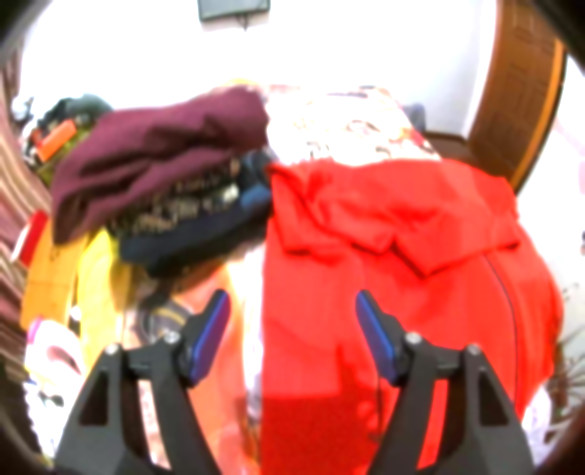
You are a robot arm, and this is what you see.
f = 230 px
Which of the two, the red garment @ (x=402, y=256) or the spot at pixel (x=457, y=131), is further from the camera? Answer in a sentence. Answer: From the camera's viewpoint, the farther of the red garment @ (x=402, y=256) and the spot at pixel (x=457, y=131) is the spot at pixel (x=457, y=131).
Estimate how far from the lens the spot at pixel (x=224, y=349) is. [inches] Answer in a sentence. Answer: The spot at pixel (x=224, y=349) lies at roughly 10.4 inches from the camera.
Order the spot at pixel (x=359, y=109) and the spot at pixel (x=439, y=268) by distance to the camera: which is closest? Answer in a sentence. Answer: When the spot at pixel (x=359, y=109) and the spot at pixel (x=439, y=268) are compared by distance to the camera, the closer is the spot at pixel (x=439, y=268).
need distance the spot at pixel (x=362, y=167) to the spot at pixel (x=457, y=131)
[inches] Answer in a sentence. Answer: The estimated distance from the spot at pixel (x=457, y=131) to the spot at pixel (x=362, y=167) is 86.5 inches.
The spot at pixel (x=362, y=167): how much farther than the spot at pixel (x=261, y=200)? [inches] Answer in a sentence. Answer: From the viewpoint, the spot at pixel (x=362, y=167) is farther than the spot at pixel (x=261, y=200) by approximately 2.1 inches.
